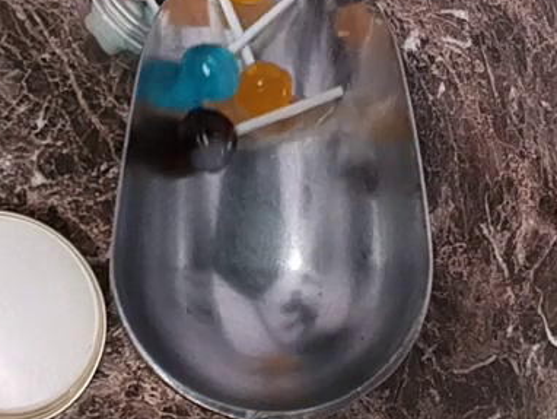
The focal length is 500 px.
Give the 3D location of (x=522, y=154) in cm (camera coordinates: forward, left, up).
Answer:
(29.0, -15.5, 3.5)

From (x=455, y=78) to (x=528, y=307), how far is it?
0.168 metres

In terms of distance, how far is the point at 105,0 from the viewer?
147mm

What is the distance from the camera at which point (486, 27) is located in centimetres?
26.6

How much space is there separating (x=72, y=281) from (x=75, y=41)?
0.296 ft

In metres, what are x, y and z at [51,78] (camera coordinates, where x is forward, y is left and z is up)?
(0.168, 0.084, 0.049)

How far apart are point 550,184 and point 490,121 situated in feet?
0.258

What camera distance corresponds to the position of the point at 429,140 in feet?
0.827

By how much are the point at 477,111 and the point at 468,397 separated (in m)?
0.180

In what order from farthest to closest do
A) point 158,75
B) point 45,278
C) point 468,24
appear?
point 468,24 → point 45,278 → point 158,75

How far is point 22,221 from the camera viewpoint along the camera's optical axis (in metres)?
0.165

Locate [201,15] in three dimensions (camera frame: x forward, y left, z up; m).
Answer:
(0.150, 0.024, 0.062)

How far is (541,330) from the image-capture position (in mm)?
324

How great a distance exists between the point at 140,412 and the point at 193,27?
15.6 centimetres

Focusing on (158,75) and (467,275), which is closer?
(158,75)

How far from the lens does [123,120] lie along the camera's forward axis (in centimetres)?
18.3

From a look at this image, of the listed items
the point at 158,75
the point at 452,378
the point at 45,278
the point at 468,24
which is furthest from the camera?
the point at 452,378

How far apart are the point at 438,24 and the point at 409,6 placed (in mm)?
22

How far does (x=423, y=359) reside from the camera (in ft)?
0.882

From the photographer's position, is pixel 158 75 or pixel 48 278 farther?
pixel 48 278

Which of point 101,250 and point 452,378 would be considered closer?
point 101,250

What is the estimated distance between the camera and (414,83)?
0.244 meters

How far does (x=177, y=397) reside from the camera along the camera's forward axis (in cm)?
20.4
